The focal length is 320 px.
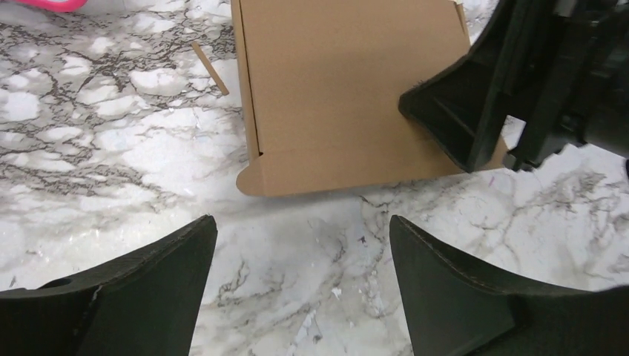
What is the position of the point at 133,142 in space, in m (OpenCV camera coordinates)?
(-0.135, -0.029, 0.234)

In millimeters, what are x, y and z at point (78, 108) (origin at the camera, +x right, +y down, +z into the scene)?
(-171, -52, 228)

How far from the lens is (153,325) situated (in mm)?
91

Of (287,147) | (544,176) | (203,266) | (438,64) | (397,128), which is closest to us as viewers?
(203,266)

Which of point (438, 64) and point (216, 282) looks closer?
point (216, 282)

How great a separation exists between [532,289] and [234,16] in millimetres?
244

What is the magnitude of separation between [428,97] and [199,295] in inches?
6.92

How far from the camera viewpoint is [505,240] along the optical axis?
30.2 cm

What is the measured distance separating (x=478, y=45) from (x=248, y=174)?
0.484 feet

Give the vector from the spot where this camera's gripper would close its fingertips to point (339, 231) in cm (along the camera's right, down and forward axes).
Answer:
(2.5, 2.2, 11.3)

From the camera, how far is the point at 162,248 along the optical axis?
0.331 feet

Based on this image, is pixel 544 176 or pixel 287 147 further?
pixel 544 176

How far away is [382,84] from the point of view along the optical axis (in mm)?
245

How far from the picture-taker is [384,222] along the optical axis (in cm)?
27.3

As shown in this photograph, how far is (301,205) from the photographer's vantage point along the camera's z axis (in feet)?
0.85

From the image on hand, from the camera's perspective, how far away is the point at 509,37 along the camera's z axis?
13.5cm

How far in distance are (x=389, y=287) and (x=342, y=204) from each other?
0.08 m

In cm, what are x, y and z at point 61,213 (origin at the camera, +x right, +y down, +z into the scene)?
(-17.3, 2.2, 21.5)

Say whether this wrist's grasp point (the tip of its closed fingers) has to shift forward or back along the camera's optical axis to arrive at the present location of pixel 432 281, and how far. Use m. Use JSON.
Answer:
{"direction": "back", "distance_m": 0.053}

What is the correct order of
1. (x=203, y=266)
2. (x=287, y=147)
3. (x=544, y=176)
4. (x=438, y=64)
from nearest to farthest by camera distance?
(x=203, y=266)
(x=287, y=147)
(x=438, y=64)
(x=544, y=176)

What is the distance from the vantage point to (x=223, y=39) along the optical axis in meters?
0.26

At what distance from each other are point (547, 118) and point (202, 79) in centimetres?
23.0

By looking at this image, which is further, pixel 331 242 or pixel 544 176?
pixel 544 176

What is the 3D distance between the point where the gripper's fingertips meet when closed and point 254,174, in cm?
7.1

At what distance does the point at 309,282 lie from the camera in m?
0.25

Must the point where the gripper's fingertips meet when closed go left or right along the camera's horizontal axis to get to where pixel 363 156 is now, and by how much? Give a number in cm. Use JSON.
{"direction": "right", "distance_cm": 3.9}

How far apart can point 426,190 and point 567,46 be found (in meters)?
0.17
